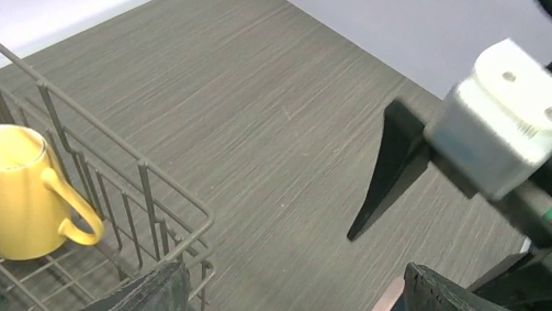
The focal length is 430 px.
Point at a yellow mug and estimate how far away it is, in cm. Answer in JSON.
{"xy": [20, 197], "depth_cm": 34.4}
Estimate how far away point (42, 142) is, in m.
0.354
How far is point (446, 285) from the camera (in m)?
0.118
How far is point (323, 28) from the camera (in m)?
0.782
